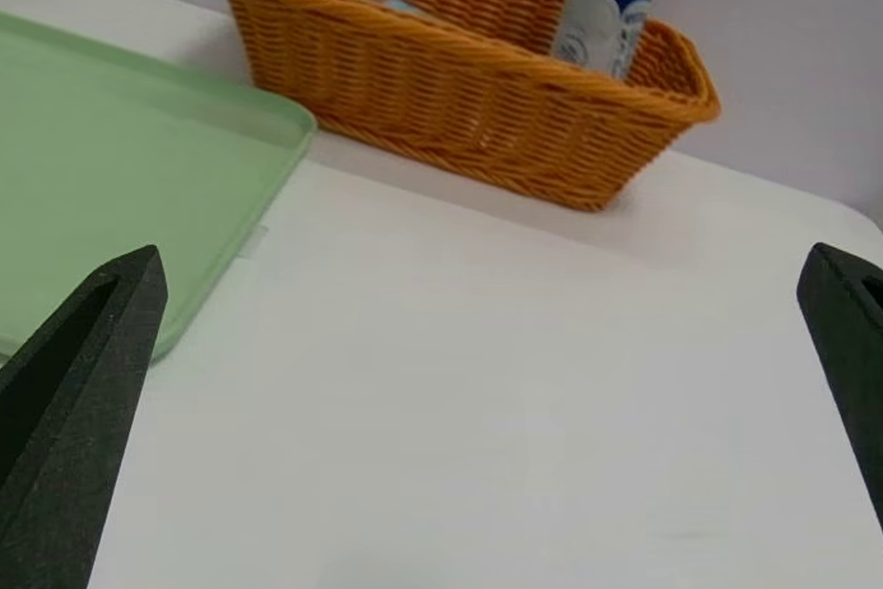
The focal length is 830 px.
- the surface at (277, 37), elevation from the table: 53 millimetres
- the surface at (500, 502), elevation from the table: 0 millimetres
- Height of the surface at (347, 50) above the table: 59 millimetres
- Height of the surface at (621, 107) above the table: 76 millimetres
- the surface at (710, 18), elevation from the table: 98 millimetres
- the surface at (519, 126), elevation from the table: 44 millimetres
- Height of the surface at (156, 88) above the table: 0 millimetres
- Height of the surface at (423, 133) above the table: 20 millimetres
